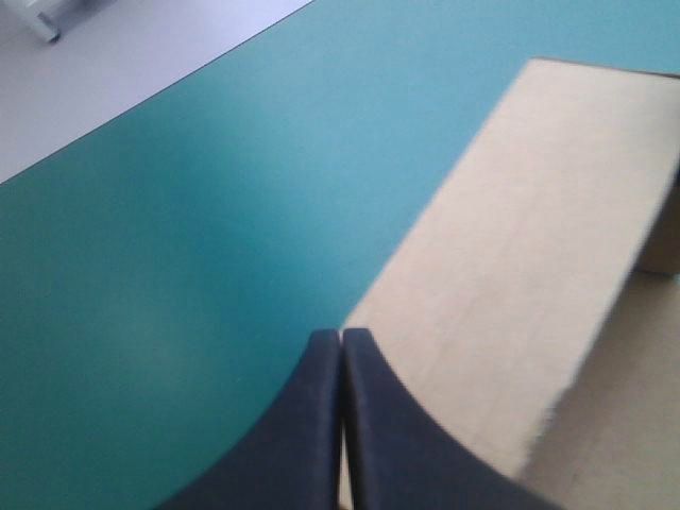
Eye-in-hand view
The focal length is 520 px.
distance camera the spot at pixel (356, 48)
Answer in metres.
Its depth is about 0.596m.
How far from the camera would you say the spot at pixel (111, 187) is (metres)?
The spot at pixel (111, 187) sits about 0.607m away.
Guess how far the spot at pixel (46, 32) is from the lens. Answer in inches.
62.1in from the camera.
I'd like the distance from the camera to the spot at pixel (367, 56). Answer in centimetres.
58.6cm.
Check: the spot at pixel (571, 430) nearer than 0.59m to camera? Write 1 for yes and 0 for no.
1
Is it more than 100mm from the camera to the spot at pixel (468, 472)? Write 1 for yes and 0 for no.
0
